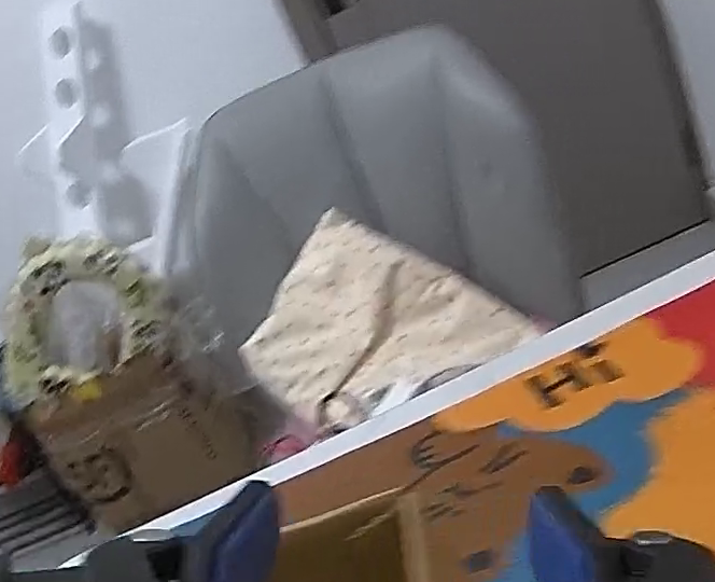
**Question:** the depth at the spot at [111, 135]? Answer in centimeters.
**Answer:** That's 180.8 centimeters.

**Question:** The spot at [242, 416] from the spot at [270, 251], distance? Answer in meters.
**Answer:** About 0.978 meters apart.

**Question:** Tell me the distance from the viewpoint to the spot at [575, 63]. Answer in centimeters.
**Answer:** Roughly 189.4 centimeters from the viewpoint.

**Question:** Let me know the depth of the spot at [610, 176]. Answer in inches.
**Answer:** Around 79.1 inches.

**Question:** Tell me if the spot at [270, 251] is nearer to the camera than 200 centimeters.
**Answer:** Yes.

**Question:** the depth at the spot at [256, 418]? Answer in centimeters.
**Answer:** The depth is 200.0 centimeters.

